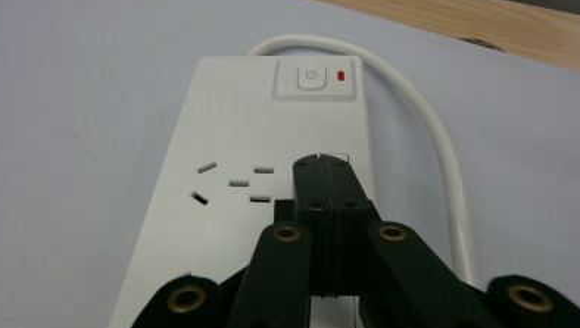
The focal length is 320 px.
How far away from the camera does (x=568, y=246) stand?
129 millimetres

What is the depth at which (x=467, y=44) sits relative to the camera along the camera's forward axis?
0.199 m

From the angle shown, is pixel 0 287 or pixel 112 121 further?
pixel 112 121

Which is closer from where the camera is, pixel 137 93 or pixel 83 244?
pixel 83 244

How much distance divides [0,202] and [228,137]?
0.123 m

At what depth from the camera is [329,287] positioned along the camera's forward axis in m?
0.079

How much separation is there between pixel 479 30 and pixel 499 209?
16.6 cm

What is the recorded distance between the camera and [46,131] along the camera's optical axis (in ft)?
0.599

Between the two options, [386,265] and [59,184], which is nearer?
[386,265]

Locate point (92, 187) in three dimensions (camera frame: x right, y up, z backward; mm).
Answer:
(-99, -12, -160)

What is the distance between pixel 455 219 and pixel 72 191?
0.573 ft

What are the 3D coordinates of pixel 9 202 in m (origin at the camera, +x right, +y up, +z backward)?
(-0.139, -0.019, -0.158)

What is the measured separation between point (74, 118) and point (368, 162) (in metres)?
0.171

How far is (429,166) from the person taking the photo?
15.3 centimetres

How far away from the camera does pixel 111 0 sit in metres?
0.257

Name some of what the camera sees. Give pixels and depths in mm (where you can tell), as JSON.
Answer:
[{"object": "white round cable", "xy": [442, 141]}, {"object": "small red indicator", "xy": [340, 77], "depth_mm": 151}, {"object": "white plastic power strip", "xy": [271, 196]}]

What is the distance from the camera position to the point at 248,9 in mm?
237

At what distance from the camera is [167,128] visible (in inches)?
7.01
